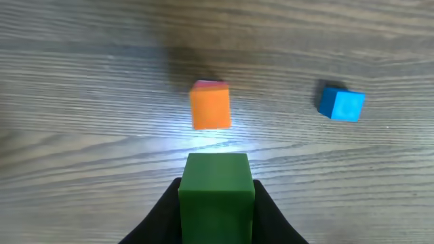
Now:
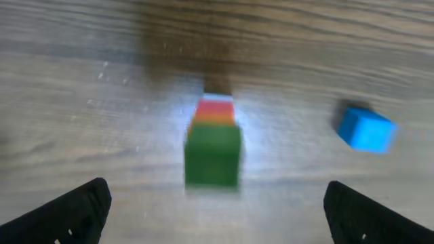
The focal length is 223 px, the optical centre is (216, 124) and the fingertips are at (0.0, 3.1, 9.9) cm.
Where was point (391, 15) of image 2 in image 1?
[350, 6]
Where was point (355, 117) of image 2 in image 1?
[333, 94]
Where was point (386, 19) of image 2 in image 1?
[346, 9]
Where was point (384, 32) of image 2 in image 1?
[346, 20]
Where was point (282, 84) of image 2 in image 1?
[266, 68]
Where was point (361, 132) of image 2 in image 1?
[339, 104]
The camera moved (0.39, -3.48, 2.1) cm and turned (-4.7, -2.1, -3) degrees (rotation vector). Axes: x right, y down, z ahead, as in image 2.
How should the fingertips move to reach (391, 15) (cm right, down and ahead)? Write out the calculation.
In image 1: (350, 6)
Lens distortion: small
With the camera's turn undone = (350, 6) rotated by (4.7, 2.1, 3) degrees = (375, -14)
Parallax in y = -14 - 15 = -29 px
Pixels from centre = -14 - 124 = -138 px
Depth = (focal length × move down - pixels from centre × move ahead) / parallax = (223 × (-3.48) - (-138) × 2.1) / (-29) = (-776.04 - (-289.8)) / (-29) = -486.24 / (-29) = 16.8 cm
Right of the camera ≈ 13.4 cm
Down from the camera ≈ -8.3 cm
Offset = (right, down, depth) - fingertips = (13.4, -8.3, 16.8) - (0.0, 3.1, 9.9) = (13.4, -11.4, 6.9) cm
If I closed now, would that point be between the fingertips? no
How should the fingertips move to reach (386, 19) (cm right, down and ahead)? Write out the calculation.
In image 1: (346, 9)
Lens distortion: small
With the camera's turn undone = (346, 9) rotated by (4.7, 2.1, 3) degrees = (371, -11)
Parallax in y = -11 - 19 = -30 px
Pixels from centre = -11 - 124 = -135 px
Depth = (focal length × move down - pixels from centre × move ahead) / parallax = (223 × (-3.48) - (-135) × 2.1) / (-30) = (-776.04 - (-283.5)) / (-30) = -492.54 / (-30) = 16.4 cm
Right of the camera ≈ 12.7 cm
Down from the camera ≈ -7.8 cm
Offset = (right, down, depth) - fingertips = (12.7, -7.8, 16.4) - (0.0, 3.1, 9.9) = (12.7, -10.9, 6.5) cm
If I closed now, would that point be between the fingertips? no
